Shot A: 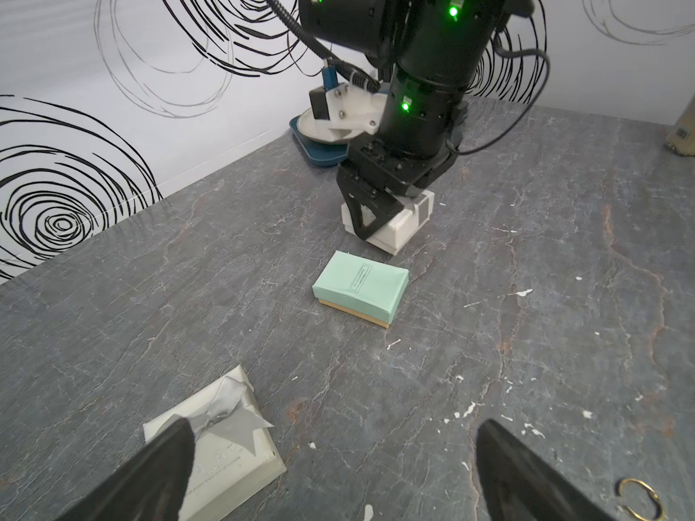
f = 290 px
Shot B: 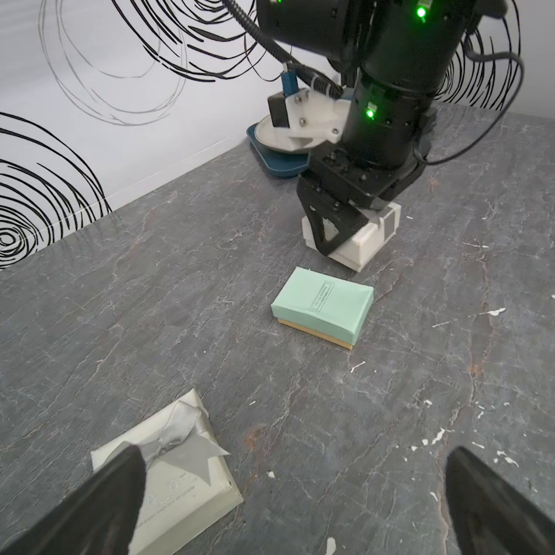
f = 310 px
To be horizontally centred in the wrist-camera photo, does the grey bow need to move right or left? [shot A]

Right

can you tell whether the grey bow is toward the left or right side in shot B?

Left

